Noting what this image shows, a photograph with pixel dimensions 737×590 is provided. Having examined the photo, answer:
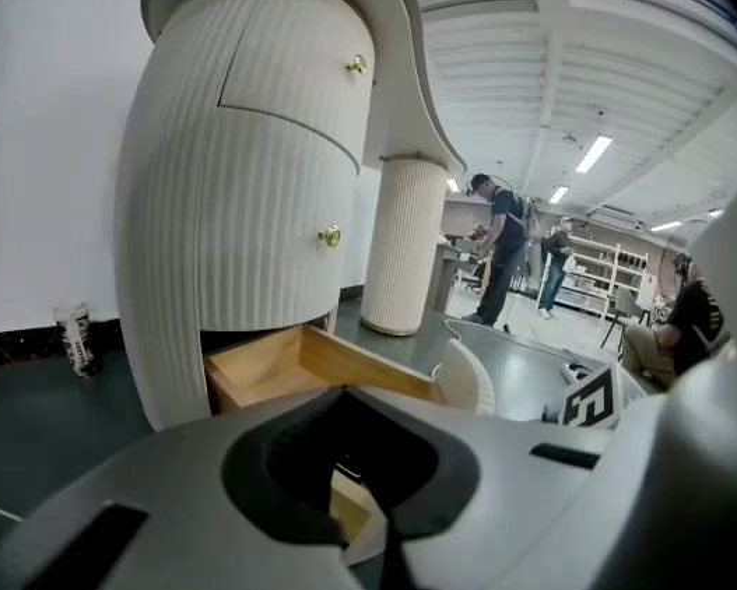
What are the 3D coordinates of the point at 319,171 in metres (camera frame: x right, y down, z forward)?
(-0.048, -0.130, 0.195)

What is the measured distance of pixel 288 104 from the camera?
0.144 meters

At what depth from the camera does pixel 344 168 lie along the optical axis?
0.229m

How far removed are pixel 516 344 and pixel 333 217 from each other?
1.110 meters

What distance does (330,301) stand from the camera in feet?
0.929

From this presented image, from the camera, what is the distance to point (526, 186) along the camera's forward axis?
11.274 feet

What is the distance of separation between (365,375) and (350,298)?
0.916 m

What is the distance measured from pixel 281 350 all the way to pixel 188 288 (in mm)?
229

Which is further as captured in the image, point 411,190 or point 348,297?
point 348,297

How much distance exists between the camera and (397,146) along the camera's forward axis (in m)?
0.631

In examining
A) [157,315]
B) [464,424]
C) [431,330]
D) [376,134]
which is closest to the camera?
[464,424]

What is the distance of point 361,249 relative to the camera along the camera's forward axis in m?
1.188

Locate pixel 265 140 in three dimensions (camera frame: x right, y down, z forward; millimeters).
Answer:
(-88, -138, 146)

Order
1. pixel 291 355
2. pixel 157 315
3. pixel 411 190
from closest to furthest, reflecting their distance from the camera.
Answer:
pixel 157 315
pixel 291 355
pixel 411 190

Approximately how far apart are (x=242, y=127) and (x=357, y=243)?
103.0 cm

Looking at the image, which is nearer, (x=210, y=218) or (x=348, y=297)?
(x=210, y=218)

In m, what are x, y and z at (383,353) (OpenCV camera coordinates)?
(0.055, 0.200, 0.719)

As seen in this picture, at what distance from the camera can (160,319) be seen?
14.9 cm

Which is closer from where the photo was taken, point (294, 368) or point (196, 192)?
point (196, 192)

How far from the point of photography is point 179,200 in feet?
0.417

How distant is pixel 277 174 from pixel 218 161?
0.054 meters

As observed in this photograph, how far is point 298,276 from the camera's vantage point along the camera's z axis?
215mm

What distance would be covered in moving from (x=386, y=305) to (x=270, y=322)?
64.8cm
